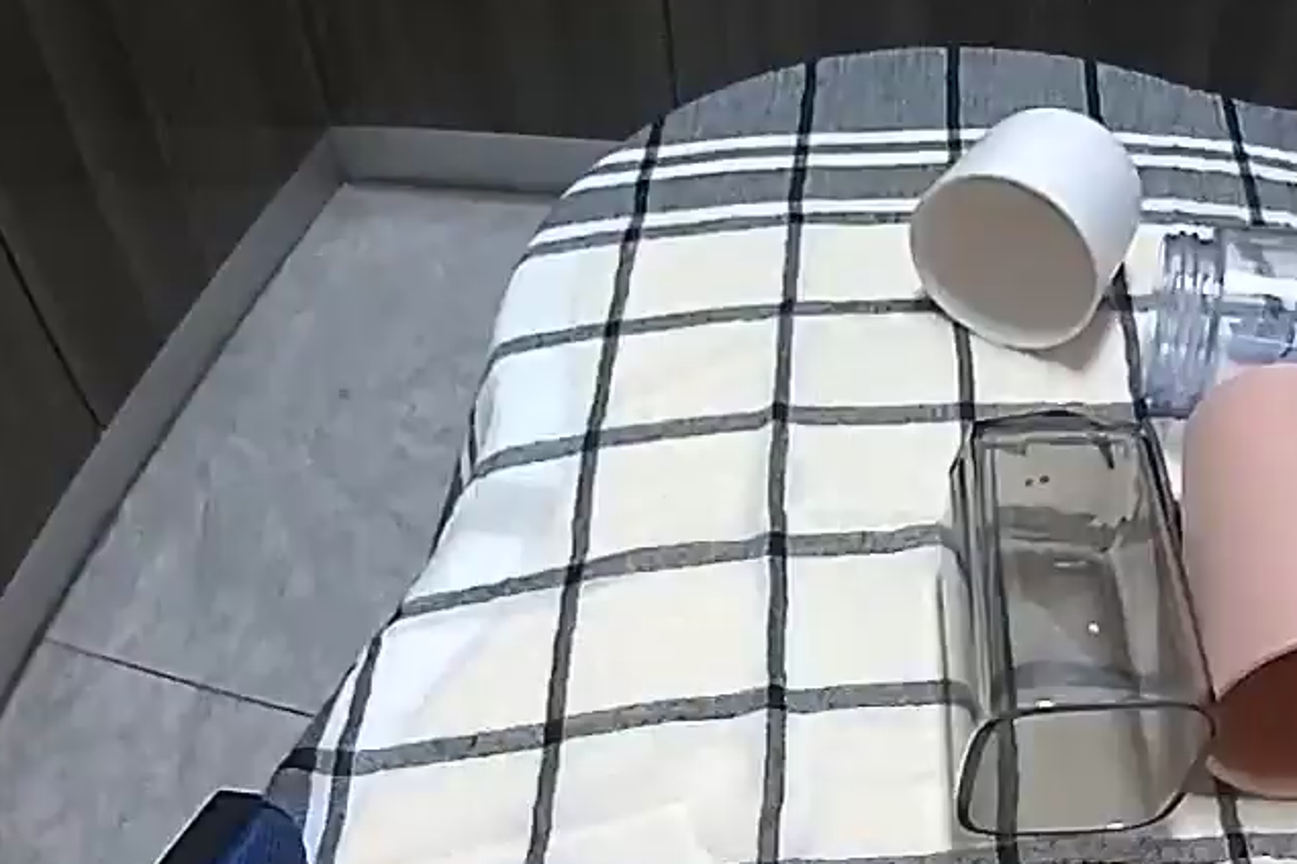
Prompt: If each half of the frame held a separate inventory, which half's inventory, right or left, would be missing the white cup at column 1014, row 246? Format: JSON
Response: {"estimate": "left"}

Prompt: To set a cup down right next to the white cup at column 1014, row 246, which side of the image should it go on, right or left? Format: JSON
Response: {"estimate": "right"}

